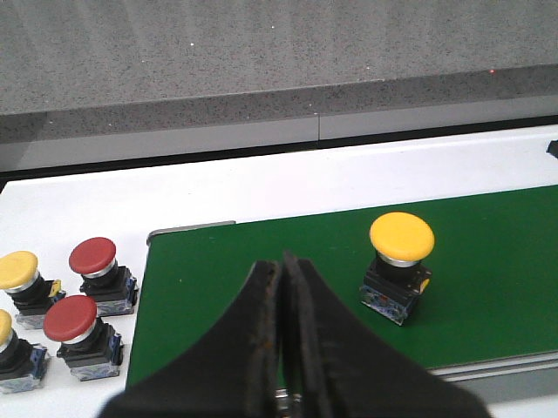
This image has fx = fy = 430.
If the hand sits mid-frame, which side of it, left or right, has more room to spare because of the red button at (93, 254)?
right

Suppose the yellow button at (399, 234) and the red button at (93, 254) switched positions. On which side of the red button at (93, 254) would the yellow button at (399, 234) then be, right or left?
left

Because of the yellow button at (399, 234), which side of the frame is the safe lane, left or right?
left

